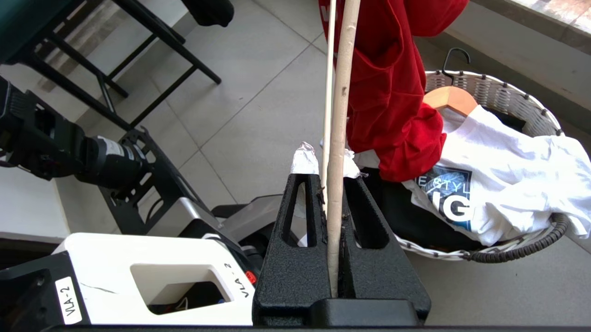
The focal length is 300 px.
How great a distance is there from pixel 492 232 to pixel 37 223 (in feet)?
5.229

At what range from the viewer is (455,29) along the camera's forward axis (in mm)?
840

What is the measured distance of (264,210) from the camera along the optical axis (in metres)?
0.715

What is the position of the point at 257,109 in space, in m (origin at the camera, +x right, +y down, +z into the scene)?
(-0.147, -0.218, 1.140)

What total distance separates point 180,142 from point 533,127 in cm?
115.2

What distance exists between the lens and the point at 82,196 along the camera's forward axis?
142.3 centimetres

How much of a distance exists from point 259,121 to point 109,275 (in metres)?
0.897

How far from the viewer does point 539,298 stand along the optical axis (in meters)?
0.669

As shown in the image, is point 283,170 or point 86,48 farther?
point 86,48

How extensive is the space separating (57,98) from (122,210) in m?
1.174

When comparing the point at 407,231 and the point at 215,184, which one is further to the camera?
the point at 215,184

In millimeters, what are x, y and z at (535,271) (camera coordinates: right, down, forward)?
(555, 245, 687)

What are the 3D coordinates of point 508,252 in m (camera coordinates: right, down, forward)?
(0.279, 0.114, 0.391)

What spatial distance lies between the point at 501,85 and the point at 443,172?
192 millimetres

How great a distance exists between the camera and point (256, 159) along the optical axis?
1073 mm

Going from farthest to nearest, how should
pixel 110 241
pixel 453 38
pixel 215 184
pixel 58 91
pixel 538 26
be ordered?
pixel 58 91 > pixel 215 184 > pixel 453 38 > pixel 538 26 > pixel 110 241

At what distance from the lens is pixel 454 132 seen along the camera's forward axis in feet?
1.766

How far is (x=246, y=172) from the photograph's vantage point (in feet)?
3.515

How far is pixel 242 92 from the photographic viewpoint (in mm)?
1196

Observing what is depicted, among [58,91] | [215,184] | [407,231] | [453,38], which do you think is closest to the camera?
[407,231]

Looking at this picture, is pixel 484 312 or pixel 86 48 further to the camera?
pixel 86 48

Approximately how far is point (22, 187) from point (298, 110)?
4.153 ft

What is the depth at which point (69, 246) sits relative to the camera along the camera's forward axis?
25.6 centimetres
